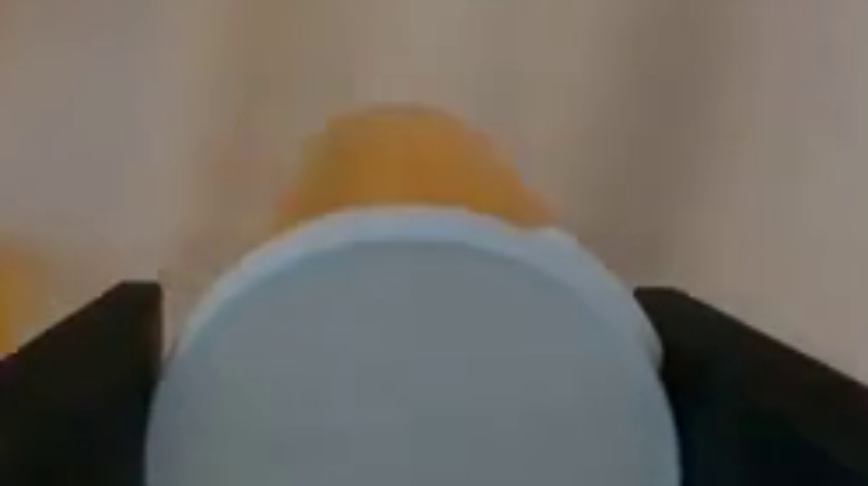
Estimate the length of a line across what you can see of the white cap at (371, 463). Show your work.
Physical size ≈ 4.1 cm
Endpoints: (148, 463), (677, 463)
Apparent size = 677 − 148 = 529 px
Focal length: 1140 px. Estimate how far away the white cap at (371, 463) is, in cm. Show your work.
Depth = focal length × physical size / apparent size = 1140 × 4.1 / 529 = 8.8 cm
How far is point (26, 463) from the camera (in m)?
0.07
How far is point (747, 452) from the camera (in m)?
0.08
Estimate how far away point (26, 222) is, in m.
0.27
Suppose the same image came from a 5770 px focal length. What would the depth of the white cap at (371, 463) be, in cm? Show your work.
Depth = focal length × physical size / apparent size = 5770 × 4.1 / 529 = 44.7 cm
